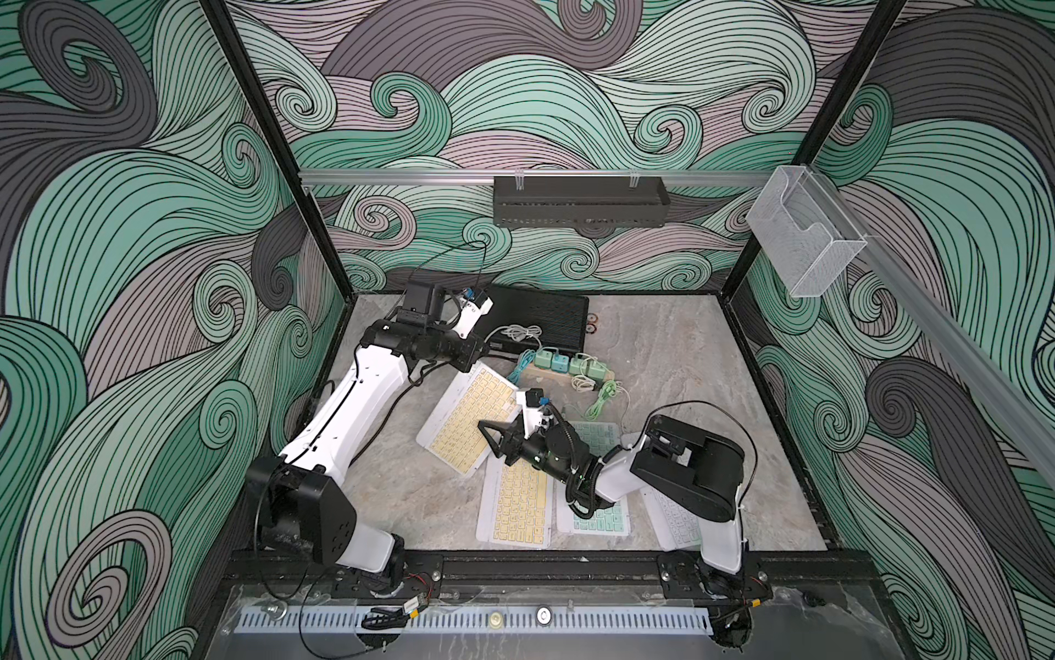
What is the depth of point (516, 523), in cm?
81.2
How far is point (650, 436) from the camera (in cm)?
56.8
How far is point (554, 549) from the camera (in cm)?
78.5
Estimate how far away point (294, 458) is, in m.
0.43
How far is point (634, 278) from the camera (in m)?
1.24
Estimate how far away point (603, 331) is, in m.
1.15
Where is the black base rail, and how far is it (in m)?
(278, 570), 0.762 m
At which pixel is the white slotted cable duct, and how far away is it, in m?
(247, 619), 0.710 m
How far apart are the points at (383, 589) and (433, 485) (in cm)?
21.4
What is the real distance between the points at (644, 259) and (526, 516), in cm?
78.8
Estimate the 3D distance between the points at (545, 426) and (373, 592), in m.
0.41
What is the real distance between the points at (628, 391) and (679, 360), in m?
0.19
